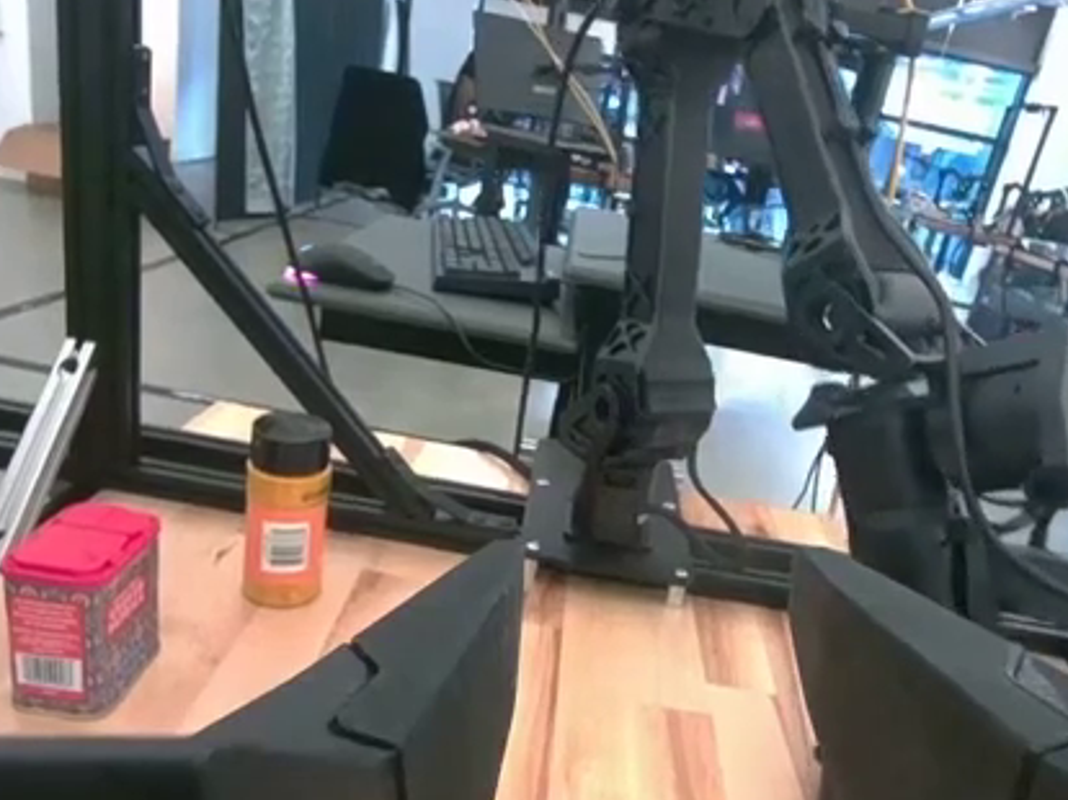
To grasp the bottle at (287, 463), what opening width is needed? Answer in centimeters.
The true width of the bottle at (287, 463) is 4.2 centimeters.
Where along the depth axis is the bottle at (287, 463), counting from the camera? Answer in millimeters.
Seen from the camera, the bottle at (287, 463) lies at a depth of 476 millimeters.
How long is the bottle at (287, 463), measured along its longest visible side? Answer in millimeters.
The length of the bottle at (287, 463) is about 116 millimeters.
